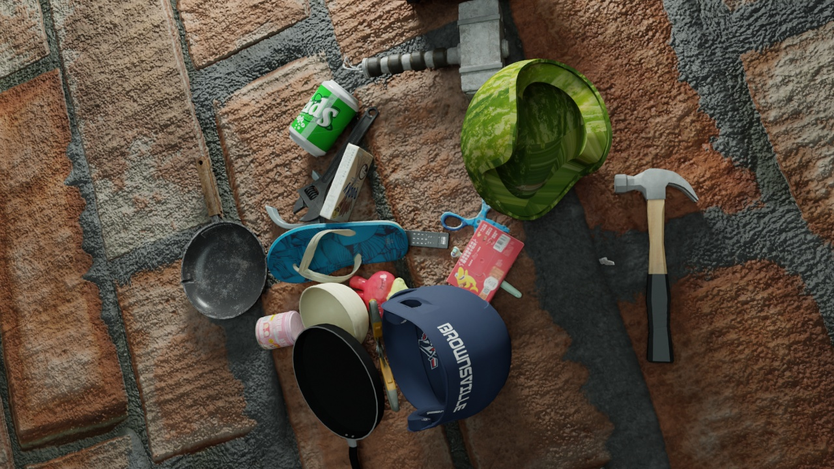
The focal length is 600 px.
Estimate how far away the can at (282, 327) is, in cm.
118.5
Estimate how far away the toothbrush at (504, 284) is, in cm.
110.9
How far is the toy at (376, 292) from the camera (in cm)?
114.6
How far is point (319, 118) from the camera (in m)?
1.144
